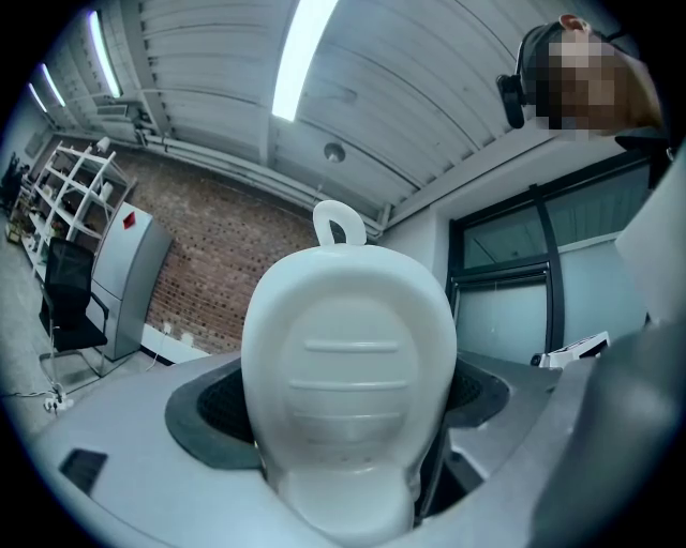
Operator: Is distance camera to the spot at pixel (291, 140) smaller than 3 meters?
Robot: Yes
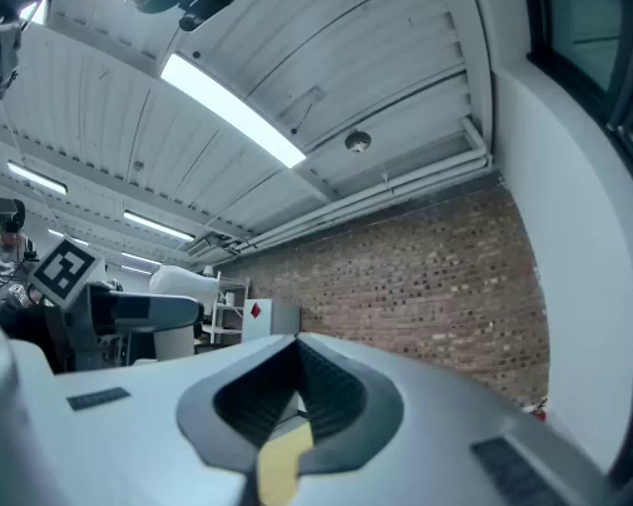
Operator: Is distance camera to the spot at pixel (325, 216) smaller than 3 meters?
Robot: Yes
